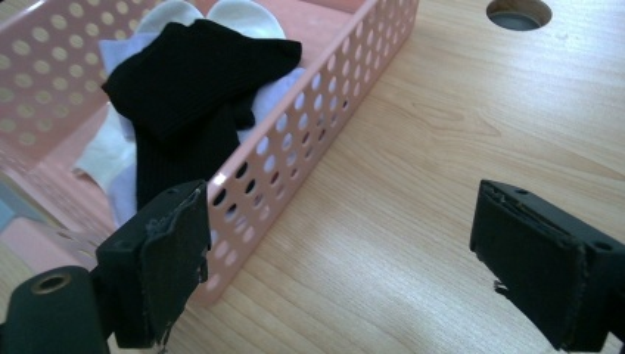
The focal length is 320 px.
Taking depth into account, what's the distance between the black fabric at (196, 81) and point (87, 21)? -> 102 mm
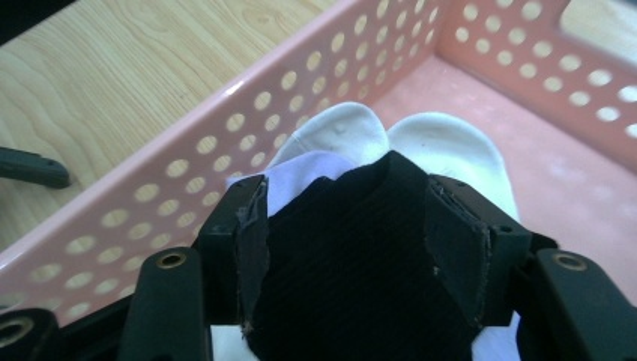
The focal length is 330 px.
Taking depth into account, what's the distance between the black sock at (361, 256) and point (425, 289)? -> 29 mm
